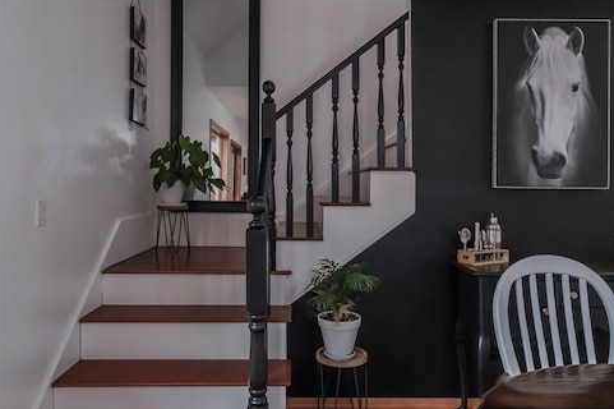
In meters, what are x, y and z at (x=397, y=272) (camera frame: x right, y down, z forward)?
(0.58, 0.43, 2.88)

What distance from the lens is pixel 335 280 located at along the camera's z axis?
245cm

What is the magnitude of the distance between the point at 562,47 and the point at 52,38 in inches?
118

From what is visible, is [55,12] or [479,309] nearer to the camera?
[55,12]

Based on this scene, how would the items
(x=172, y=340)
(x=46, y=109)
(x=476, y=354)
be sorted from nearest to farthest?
(x=46, y=109) < (x=172, y=340) < (x=476, y=354)

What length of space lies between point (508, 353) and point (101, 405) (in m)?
1.72

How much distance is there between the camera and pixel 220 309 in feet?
7.99

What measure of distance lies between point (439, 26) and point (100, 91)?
219 centimetres

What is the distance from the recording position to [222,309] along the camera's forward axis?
2.44 meters

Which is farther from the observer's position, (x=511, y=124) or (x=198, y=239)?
(x=198, y=239)

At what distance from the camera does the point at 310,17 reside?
11.7 feet

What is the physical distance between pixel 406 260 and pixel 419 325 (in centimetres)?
43

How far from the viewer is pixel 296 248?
268 cm

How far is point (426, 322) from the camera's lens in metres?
2.92

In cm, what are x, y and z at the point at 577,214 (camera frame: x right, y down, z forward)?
(178, 6, 302)

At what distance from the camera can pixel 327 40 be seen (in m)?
3.58

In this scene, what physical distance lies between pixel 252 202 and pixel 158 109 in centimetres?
207

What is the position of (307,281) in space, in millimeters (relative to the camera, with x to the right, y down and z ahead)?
(-5, 466, 2700)

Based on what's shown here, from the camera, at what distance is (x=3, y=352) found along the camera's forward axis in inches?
62.9

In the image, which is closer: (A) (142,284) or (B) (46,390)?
(B) (46,390)

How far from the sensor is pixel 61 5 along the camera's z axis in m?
1.98

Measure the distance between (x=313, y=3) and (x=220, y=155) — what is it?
4.81 feet

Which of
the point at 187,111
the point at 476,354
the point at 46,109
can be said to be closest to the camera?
the point at 46,109
